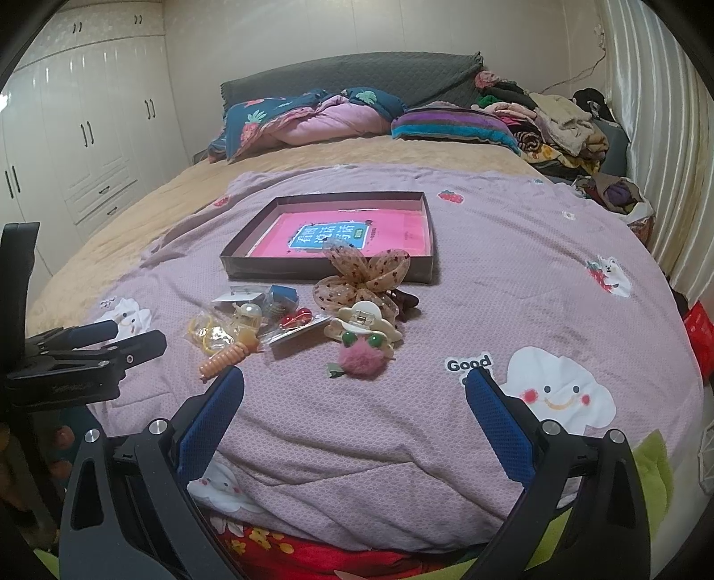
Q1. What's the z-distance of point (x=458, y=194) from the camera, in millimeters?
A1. 545

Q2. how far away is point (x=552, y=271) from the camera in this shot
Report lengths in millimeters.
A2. 325

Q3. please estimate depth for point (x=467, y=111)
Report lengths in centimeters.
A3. 104.9

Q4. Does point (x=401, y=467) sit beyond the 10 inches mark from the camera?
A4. no

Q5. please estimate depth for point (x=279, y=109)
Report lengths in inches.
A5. 45.7

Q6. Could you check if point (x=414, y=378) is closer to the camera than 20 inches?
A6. yes

